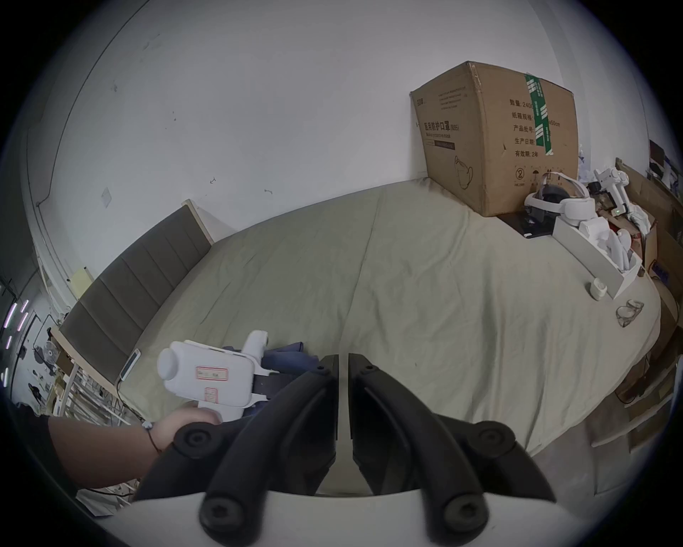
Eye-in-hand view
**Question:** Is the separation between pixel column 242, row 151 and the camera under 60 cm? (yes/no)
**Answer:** no

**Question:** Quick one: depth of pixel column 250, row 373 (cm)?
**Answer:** Roughly 19.9 cm.

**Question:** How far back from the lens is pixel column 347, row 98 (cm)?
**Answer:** About 77.8 cm.

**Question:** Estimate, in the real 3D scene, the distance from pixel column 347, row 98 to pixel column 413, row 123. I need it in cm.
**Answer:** Around 37.6 cm.

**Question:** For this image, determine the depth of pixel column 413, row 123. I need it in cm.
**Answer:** Depth: 83.9 cm.

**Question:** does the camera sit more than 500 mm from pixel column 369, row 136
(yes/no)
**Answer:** yes

